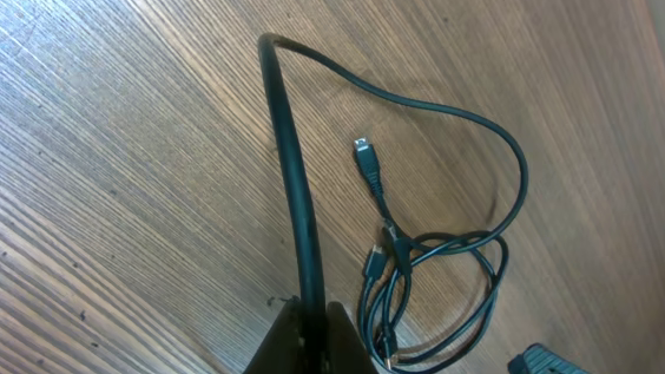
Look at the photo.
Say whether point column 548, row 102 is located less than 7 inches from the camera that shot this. No
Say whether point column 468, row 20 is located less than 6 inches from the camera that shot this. No
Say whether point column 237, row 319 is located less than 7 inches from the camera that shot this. No
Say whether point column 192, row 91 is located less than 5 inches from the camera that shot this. No
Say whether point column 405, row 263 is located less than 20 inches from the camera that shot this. Yes
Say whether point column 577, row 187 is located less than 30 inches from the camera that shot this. Yes
